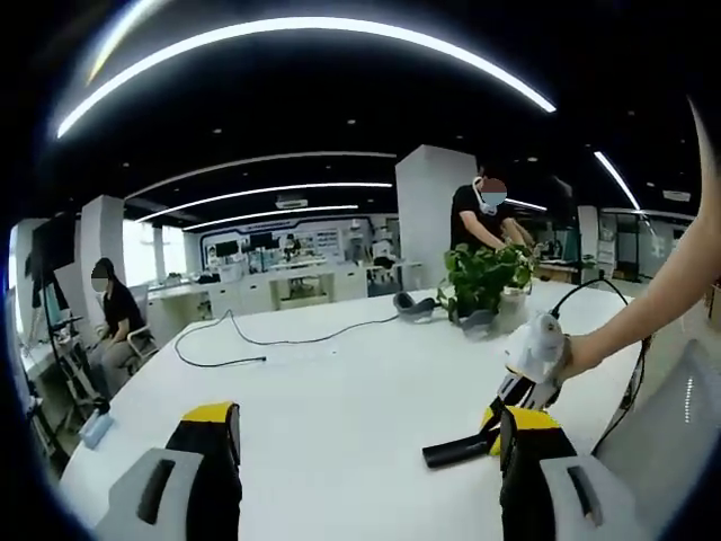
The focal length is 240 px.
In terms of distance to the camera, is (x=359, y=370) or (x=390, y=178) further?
(x=390, y=178)

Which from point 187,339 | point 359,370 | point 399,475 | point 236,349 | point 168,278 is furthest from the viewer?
point 168,278

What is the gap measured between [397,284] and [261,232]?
350.7 centimetres

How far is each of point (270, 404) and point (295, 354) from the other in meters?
0.235

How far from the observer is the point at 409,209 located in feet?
11.388

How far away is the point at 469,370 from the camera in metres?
0.485

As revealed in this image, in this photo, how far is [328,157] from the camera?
3368 mm

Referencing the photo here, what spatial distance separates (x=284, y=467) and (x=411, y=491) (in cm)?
17.7

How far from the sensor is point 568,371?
0.199 meters

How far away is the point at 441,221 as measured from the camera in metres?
3.004

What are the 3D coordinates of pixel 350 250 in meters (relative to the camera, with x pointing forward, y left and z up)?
(3.556, 0.336, 0.618)

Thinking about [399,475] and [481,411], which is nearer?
[399,475]

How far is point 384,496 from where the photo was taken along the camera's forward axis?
0.210 meters

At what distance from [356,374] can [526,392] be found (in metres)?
0.361

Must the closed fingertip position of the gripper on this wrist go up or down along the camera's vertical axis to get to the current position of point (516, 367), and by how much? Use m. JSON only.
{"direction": "down", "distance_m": 0.031}

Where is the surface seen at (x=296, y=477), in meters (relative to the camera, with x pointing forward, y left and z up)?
(0.237, 0.103, -0.250)

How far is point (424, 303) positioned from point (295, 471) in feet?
2.211

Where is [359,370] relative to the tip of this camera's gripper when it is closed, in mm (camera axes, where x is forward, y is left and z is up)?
(411, 28, -133)

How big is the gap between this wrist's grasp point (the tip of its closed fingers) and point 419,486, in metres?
0.223

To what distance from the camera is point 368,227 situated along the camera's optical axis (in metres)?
5.500

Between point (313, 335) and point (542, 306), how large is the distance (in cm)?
94.7

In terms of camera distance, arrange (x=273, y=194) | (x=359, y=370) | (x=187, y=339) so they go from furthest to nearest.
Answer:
(x=273, y=194)
(x=187, y=339)
(x=359, y=370)

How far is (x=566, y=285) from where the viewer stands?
3.841ft

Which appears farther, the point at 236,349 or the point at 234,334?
the point at 234,334

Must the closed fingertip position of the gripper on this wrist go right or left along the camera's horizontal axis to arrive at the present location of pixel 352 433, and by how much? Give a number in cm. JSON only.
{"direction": "left", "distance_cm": 3.1}

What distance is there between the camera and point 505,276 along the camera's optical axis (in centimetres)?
67.6

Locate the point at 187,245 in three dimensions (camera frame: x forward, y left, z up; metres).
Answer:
(4.350, 4.442, 1.116)
